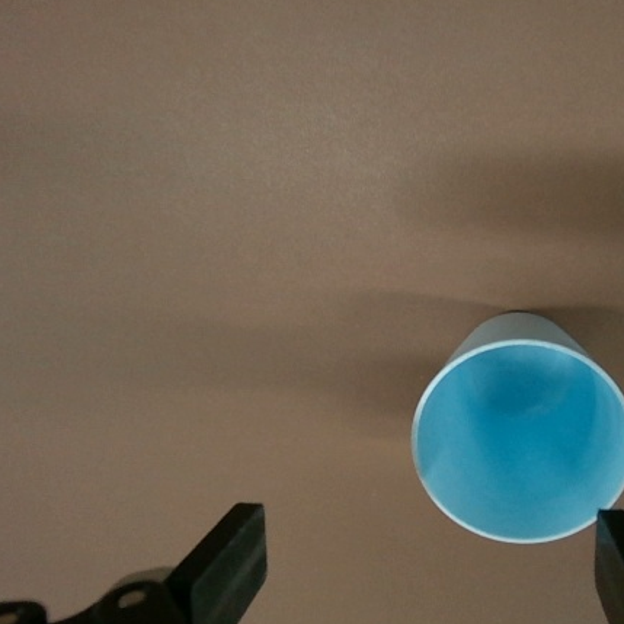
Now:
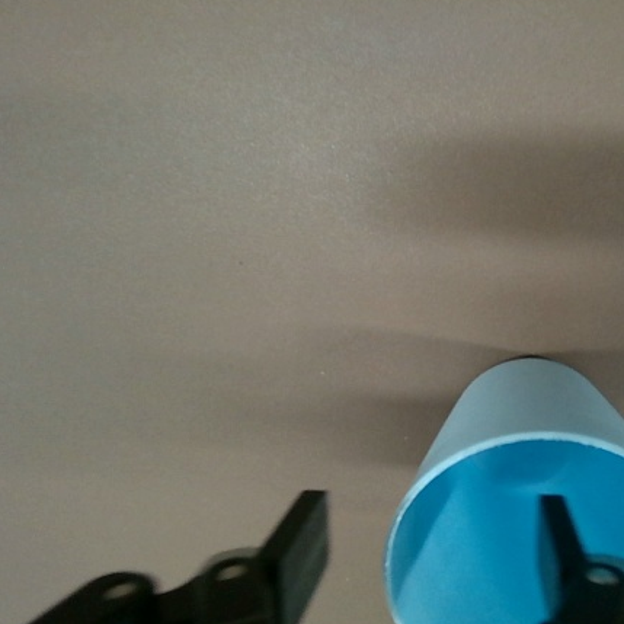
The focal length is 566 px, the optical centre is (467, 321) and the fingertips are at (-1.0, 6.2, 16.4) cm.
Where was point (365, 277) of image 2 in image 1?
[391, 251]
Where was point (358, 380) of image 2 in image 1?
[379, 332]
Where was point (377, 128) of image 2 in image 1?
[402, 138]
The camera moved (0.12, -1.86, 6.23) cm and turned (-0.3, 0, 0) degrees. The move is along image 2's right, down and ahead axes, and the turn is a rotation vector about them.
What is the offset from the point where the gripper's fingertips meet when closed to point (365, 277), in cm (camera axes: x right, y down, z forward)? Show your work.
Match in image 1: (391, 251)
Lens distortion: small
Corrected for the turn = (391, 251) rotated by (0.3, 0, 0) degrees = (391, 248)
Disparity in y = 248 - 277 = -29 px
Pixels from centre = 248 - 321 = -73 px
Depth = (focal length · move down - pixels from centre · move ahead) / disparity = (566 · (-1.86) - (-73) · 6.23) / (-29) = (-1052.76 - (-454.79)) / (-29) = -597.97 / (-29) = 20.6 cm
Right of the camera = (x - centre x) · depth / focal length = (365 - 467) · 20.6 / 566 = -3.7 cm
Down from the camera = (y - centre y) · depth / focal length = (277 - 321) · 20.6 / 566 = -1.6 cm
From the fingertips = (right, down, depth) - fingertips = (-3.7, -1.6, 20.6) - (-1.0, 6.2, 16.4) = (-2.7, -7.8, 4.2) cm
Between the fingers? no
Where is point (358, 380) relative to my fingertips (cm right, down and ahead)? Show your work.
Match in image 1: (379, 332)
Lens distortion: small
Corrected for the turn = (379, 332) rotated by (0.3, 0, 0) degrees = (379, 329)
Disparity in y = 329 - 380 = -51 px
Pixels from centre = 329 - 321 = 8 px
Depth = (focal length · move down - pixels from centre · move ahead) / disparity = (566 · (-1.86) - 8 · 6.23) / (-51) = (-1052.76 - 49.84) / (-51) = -1102.6 / (-51) = 21.6 cm
Right of the camera = (x - centre x) · depth / focal length = (358 - 467) · 21.6 / 566 = -4.2 cm
Down from the camera = (y - centre y) · depth / focal length = (380 - 321) · 21.6 / 566 = 2.3 cm
From the fingertips = (right, down, depth) - fingertips = (-4.2, 2.3, 21.6) - (-1.0, 6.2, 16.4) = (-3.2, -3.9, 5.2) cm
Between the fingers? no
